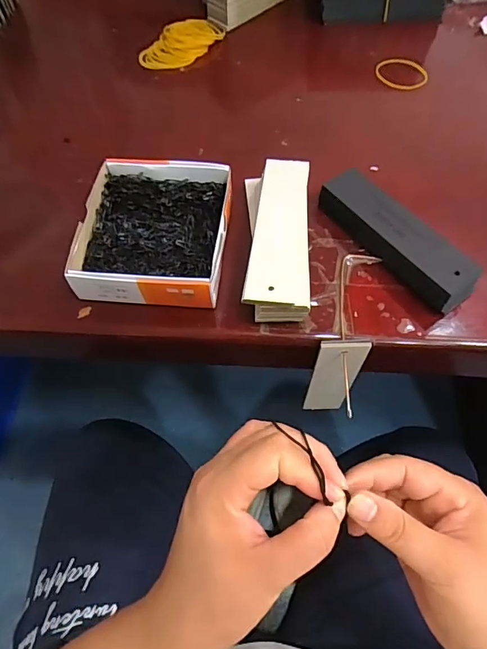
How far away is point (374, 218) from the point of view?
0.319 meters

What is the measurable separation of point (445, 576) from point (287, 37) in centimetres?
56.2

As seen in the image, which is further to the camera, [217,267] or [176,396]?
[176,396]

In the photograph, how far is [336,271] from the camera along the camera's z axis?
0.324 meters

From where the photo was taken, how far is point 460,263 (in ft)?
0.967

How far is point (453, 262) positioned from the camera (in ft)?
0.970

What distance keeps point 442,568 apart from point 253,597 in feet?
0.307

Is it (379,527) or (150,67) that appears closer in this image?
(379,527)

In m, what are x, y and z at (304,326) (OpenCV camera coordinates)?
(0.041, 0.001, 0.303)

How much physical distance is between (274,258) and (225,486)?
0.149 metres

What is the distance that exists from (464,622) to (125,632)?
164 mm

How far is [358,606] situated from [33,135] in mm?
612

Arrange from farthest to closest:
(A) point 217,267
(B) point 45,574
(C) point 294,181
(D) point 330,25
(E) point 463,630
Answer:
1. (D) point 330,25
2. (B) point 45,574
3. (C) point 294,181
4. (A) point 217,267
5. (E) point 463,630

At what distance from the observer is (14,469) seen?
97.9cm

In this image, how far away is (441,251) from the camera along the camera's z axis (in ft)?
0.989

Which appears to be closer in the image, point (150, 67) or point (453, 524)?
point (453, 524)

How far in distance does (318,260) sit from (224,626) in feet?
0.761

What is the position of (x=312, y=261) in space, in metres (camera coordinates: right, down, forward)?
(0.050, -0.046, 0.328)

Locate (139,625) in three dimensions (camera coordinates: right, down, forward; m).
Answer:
(-0.050, 0.146, 0.217)

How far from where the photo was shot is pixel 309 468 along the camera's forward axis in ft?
0.724

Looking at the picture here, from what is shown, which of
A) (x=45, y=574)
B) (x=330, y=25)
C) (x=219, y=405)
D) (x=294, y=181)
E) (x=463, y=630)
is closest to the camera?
(x=463, y=630)

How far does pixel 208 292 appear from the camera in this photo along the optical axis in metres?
0.293

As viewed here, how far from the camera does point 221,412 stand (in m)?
1.045
